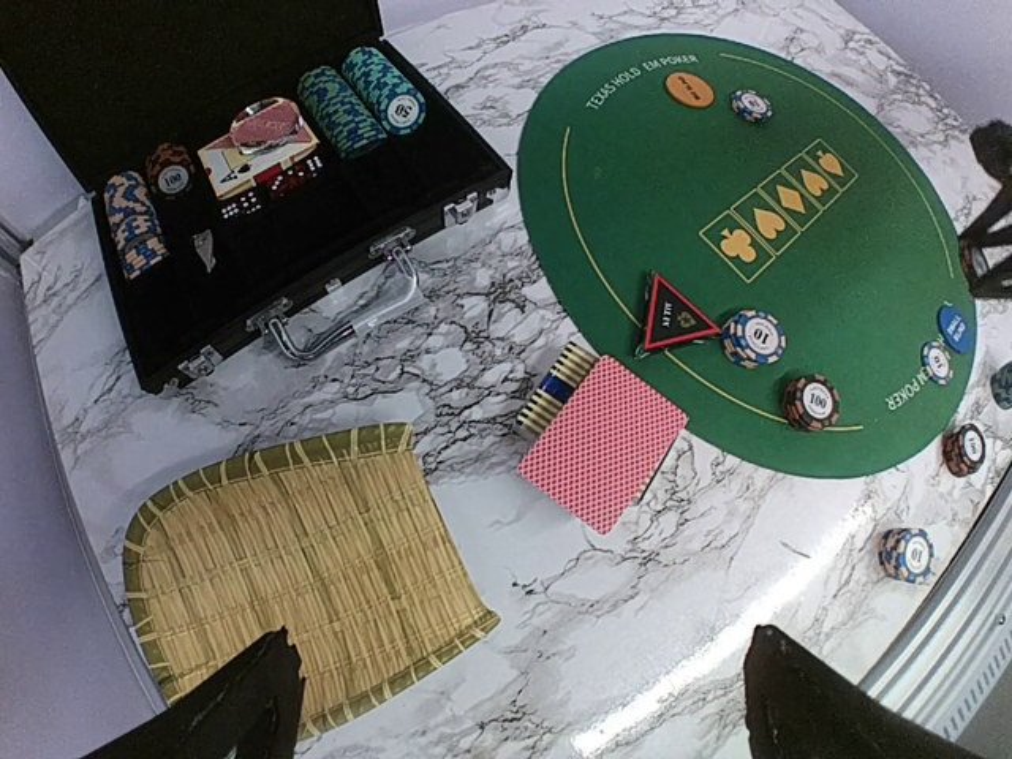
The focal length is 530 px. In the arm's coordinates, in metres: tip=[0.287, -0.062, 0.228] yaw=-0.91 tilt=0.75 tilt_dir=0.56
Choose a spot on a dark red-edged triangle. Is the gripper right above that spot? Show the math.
Dark red-edged triangle: at (675, 323)
Where the gripper would land: (490, 593)
Gap right in the picture ≈ 0.127 m
Gap up in the picture ≈ 0.172 m
Picture right, in the arm's axes = (cos(yaw), sin(yaw)) = (cos(-0.91), sin(-0.91)) = (0.614, -0.790)
Picture up, in the arm's axes = (-sin(yaw), cos(yaw)) = (0.790, 0.614)
Move = gap right × picture right + gap up × picture up = 0.127 × (0.614, -0.790) + 0.172 × (0.790, 0.614) = (0.214, 0.005) m
Goal = tip + move = (0.287, -0.062) + (0.214, 0.005) = (0.501, -0.057) m
Length of the move = √(0.214² + 0.005²) = 0.214 m
Lined up (within 0.02 m)? 0.214 ≥ 0.02, so no
